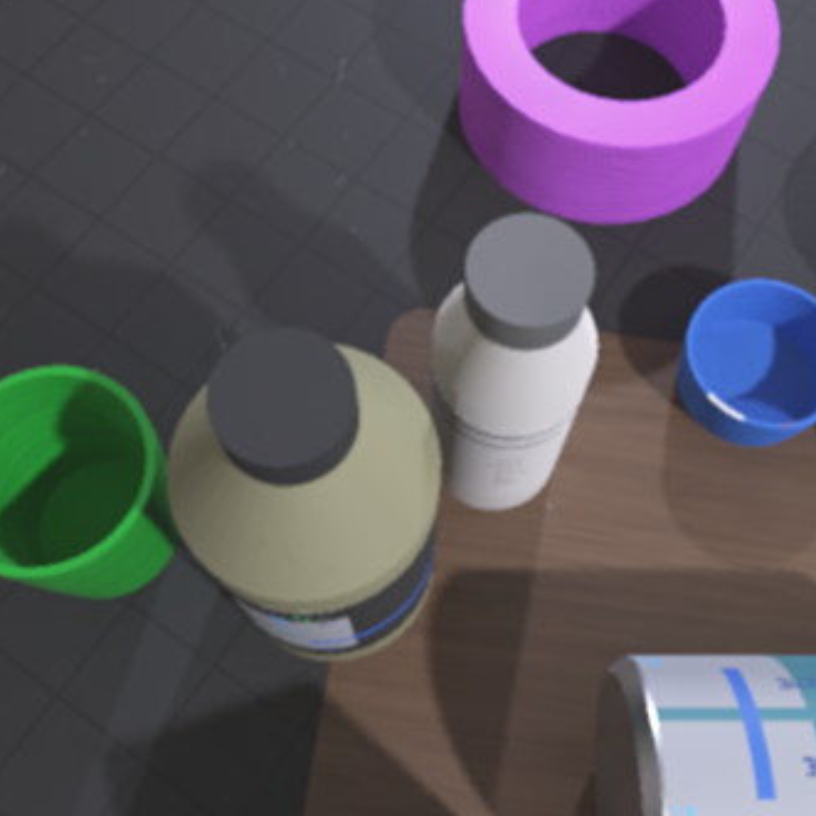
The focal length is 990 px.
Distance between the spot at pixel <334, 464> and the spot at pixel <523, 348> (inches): 2.3 in
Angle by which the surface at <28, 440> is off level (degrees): 84 deg
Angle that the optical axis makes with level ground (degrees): 68 deg
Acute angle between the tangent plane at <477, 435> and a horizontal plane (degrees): 90 deg
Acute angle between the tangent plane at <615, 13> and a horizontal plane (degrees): 90 deg
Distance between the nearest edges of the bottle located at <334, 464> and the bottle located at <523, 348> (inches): 0.4 in
